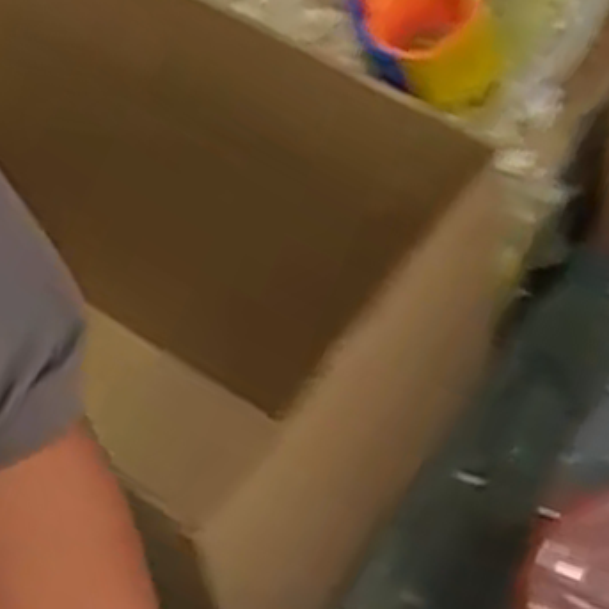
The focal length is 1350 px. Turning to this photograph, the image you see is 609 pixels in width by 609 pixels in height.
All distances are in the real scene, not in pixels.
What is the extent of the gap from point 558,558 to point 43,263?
40.2 centimetres

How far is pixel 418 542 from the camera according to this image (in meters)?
0.868

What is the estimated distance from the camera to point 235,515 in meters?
0.865

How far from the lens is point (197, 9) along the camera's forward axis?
0.871 meters

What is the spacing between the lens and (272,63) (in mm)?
853

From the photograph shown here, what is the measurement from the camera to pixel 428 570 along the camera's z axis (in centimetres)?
86.2

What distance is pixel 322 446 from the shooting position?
0.874m

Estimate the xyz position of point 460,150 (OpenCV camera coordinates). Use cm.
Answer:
(9.1, -9.0, 77.9)

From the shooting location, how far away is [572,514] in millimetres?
751

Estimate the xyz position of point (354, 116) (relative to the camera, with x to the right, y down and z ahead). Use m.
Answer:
(0.031, -0.117, 0.830)

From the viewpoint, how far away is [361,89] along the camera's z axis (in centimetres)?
81.2

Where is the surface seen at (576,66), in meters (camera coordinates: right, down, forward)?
(0.193, -0.169, 0.940)

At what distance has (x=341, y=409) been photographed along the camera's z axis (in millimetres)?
872
